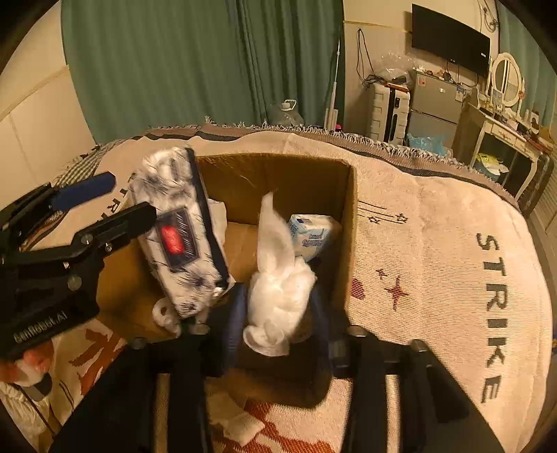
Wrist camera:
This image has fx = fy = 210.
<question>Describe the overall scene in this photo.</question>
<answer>A gripper reaches over an open brown box holding a patterned package, a knotted white plastic bag and a small blue-and-white packet. The box sits on a cream cover with reddish-brown patterns and large dark lettering. Behind it are green curtains, a wall-mounted screen and a dressing table with an oval mirror.</answer>
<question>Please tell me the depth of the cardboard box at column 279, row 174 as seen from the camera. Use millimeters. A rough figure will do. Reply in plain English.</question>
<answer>Depth: 203 mm.</answer>
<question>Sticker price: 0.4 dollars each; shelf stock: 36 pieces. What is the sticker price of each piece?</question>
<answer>The sticker price is 0.4 dollars each.</answer>
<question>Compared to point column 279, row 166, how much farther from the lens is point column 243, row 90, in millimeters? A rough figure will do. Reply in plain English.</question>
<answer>1481 mm.</answer>
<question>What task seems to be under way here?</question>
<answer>Moving items into or out of a box</answer>
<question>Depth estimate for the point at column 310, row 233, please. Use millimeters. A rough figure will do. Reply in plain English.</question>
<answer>I'd estimate 151 mm.</answer>
